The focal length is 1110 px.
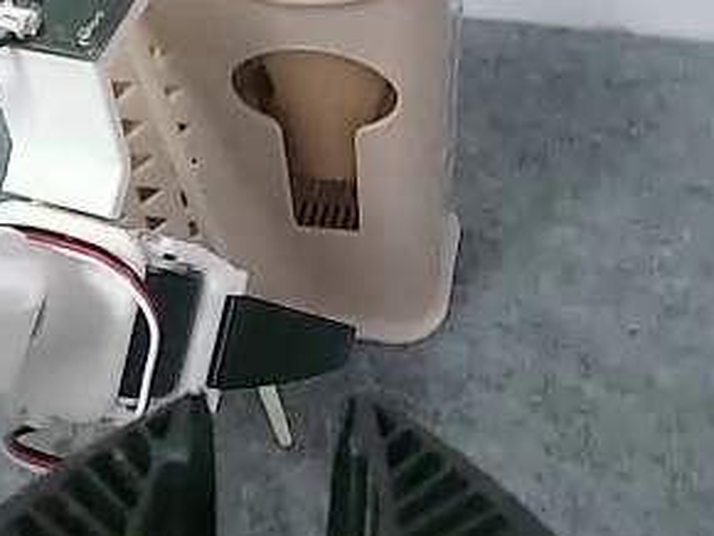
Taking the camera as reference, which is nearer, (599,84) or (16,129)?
(16,129)

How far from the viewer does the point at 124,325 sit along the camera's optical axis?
25.2cm

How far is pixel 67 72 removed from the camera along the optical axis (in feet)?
0.798

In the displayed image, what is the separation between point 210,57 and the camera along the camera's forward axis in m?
0.310

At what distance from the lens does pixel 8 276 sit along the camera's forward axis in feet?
0.741

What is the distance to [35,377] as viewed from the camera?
9.59 inches

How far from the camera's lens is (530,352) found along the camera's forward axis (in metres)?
0.398

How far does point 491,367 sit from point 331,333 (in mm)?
105

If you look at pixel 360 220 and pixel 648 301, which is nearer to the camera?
pixel 360 220

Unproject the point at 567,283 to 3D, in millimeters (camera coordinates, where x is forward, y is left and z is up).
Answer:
(417, -78, -6)

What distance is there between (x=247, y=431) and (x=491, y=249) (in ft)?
0.390

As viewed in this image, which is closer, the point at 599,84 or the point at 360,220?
the point at 360,220

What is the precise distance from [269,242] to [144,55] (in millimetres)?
88

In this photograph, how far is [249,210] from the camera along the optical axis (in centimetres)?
36.3

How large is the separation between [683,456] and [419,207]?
0.118 meters

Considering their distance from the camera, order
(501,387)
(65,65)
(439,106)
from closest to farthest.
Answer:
(65,65), (439,106), (501,387)

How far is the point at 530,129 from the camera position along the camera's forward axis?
468mm

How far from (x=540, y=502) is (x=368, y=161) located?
12.3 cm

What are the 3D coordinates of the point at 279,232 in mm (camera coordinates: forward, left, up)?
(370, 26, 12)

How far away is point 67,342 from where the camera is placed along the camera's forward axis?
244 mm

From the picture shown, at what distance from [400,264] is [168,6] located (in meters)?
0.123

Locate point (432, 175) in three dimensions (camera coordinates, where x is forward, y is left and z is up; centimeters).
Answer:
(34.8, -2.3, 2.9)

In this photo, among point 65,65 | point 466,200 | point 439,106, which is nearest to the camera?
point 65,65
